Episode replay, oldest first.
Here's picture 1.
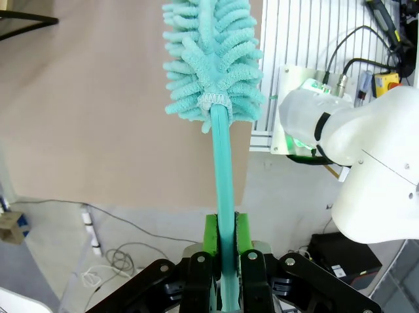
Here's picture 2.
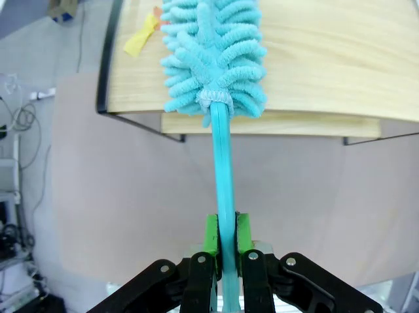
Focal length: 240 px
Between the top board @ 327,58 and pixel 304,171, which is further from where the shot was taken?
Pixel 304,171 lies farther out.
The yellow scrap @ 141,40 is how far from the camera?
20.9 cm from the camera.
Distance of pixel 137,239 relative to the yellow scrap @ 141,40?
Approximately 49.3 cm.
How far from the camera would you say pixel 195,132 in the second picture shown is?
I'd say 38.6 cm.
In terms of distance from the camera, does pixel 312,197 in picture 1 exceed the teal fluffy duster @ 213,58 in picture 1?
yes
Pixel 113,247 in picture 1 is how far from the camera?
Roughly 168.5 cm from the viewpoint.
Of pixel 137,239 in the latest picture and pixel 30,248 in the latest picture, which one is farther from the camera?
Pixel 30,248 in the latest picture is the more distant one.
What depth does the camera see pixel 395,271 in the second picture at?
Roughly 50.6 cm from the viewpoint.
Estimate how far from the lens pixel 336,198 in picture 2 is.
It's about 52.4 cm away.
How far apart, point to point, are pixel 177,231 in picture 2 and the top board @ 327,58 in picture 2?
The distance is about 49.0 cm.
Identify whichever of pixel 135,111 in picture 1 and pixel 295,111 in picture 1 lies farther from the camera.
Pixel 295,111 in picture 1 is deeper.
